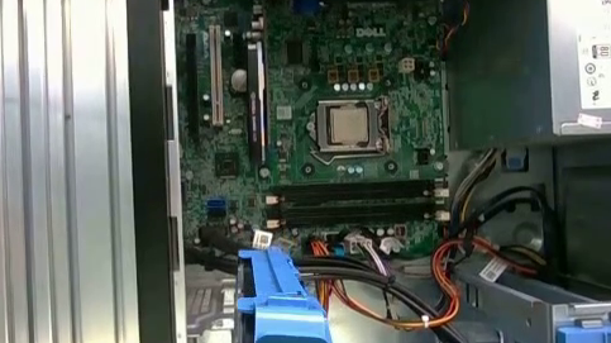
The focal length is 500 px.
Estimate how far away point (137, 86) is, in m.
0.283
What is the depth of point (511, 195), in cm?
46.0
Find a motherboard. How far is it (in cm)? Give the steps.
Position in the image: (311, 118)
Edges: (311, 12), (311, 234)
Apparent size = 234 − 12 = 222 px
Real size ≈ 19.8 cm
Depth = focal length × real size / apparent size = 500 × 19.8 / 222 = 44.6 cm
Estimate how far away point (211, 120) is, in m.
0.432
